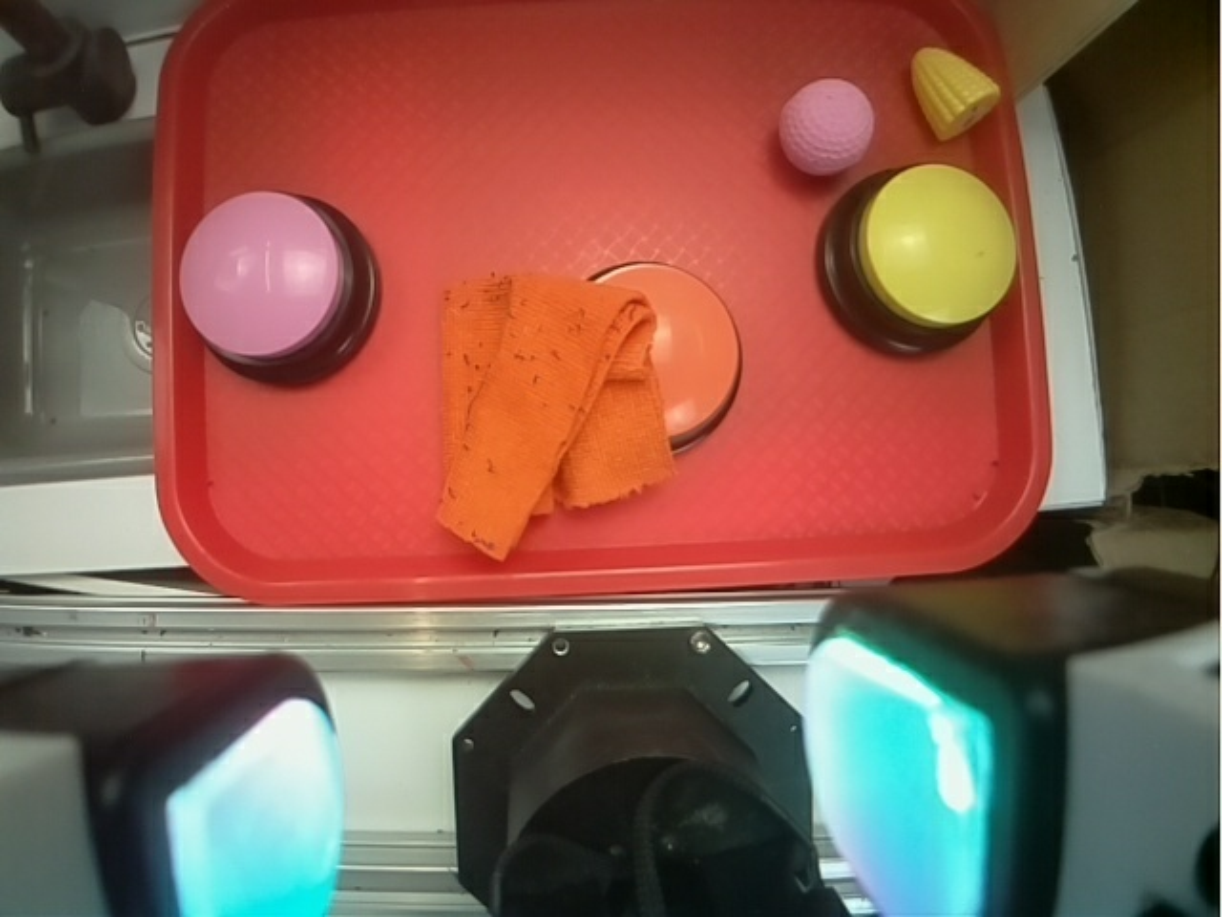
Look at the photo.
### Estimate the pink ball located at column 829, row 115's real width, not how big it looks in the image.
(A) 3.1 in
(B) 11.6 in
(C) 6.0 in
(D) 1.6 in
D

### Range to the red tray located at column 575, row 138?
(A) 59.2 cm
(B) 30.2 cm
B

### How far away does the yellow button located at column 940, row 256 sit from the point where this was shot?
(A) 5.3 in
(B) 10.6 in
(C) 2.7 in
B

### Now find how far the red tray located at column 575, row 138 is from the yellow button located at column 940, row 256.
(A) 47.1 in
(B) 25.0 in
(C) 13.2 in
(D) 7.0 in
D

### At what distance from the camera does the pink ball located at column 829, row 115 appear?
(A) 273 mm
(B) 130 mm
A

